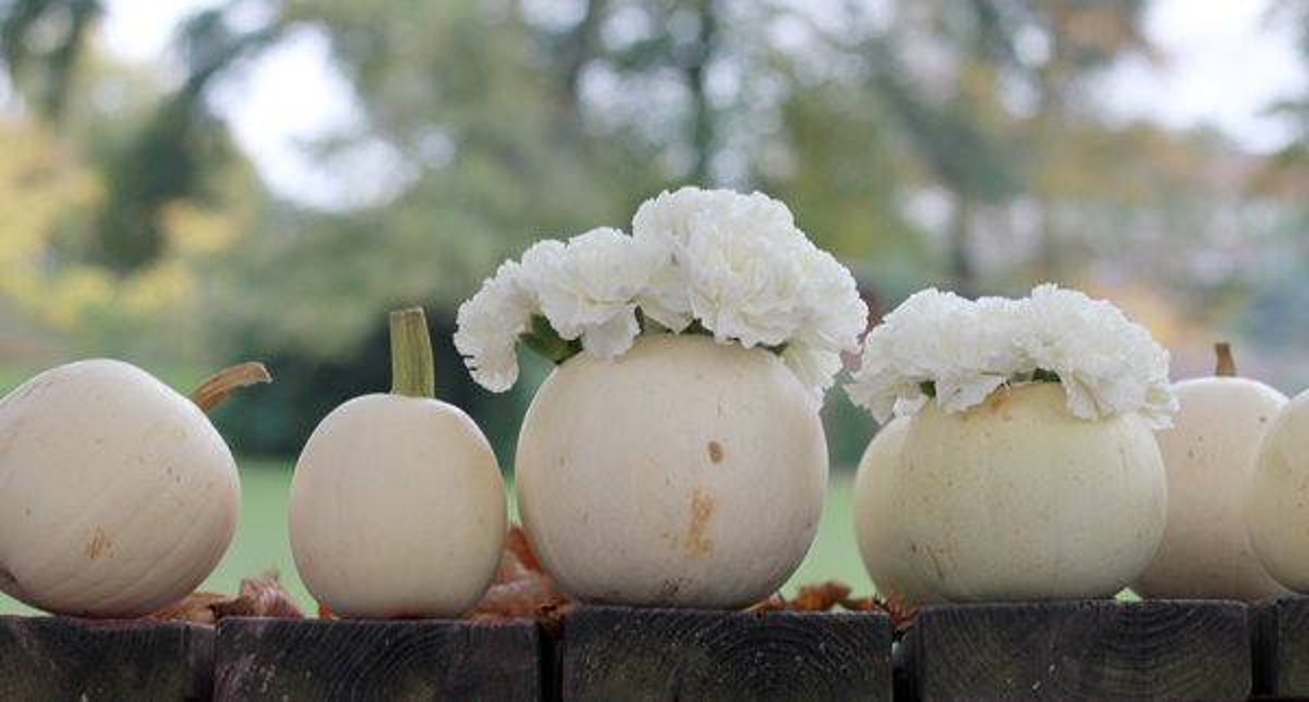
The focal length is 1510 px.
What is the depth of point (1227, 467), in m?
0.672
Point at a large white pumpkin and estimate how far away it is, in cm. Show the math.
Location: (673, 474)
Opposite edges: (515, 485), (825, 465)
Apparent size = √((825 − 515)² + (485 − 465)²) = 311 px
Physical size ≈ 12.3 cm
Depth = focal length × physical size ÷ apparent size = 1510 × 12.3 ÷ 311 = 59.7 cm
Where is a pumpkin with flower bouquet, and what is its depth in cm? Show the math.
Location: (670, 397)
Opposite edges: (653, 602), (692, 188)
Apparent size = √((692 − 653)² + (602 − 188)²) = 416 px
Physical size ≈ 16.6 cm
Depth = focal length × physical size ÷ apparent size = 1510 × 16.6 ÷ 416 = 60.3 cm
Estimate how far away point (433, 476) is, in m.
0.610
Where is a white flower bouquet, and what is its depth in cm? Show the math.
Location: (668, 288)
Opposite edges: (459, 310), (851, 280)
Apparent size = √((851 − 459)² + (310 − 280)²) = 393 px
Physical size ≈ 15.7 cm
Depth = focal length × physical size ÷ apparent size = 1510 × 15.7 ÷ 393 = 60.3 cm
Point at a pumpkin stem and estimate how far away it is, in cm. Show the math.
Location: (411, 354)
Opposite edges: (406, 310), (415, 395)
Apparent size = √((415 − 406)² + (395 − 310)²) = 85 px
Physical size ≈ 3.7 cm
Depth = focal length × physical size ÷ apparent size = 1510 × 3.7 ÷ 85 = 65.7 cm
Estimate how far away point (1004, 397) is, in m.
0.612
